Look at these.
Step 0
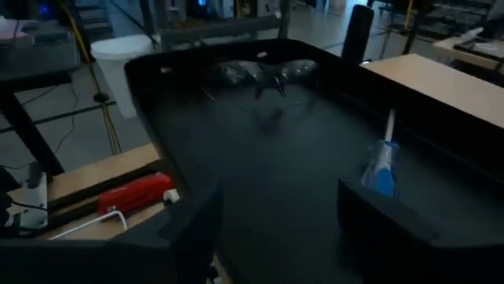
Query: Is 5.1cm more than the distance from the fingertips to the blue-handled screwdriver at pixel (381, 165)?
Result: no
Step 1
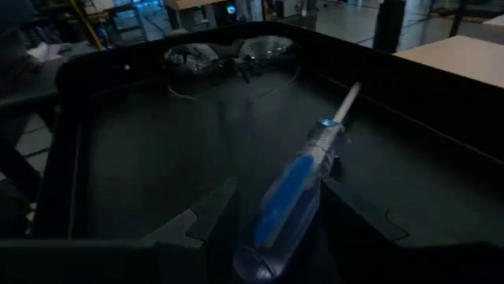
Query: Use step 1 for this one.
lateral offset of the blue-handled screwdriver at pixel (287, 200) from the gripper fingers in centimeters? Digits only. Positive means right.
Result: 0.4
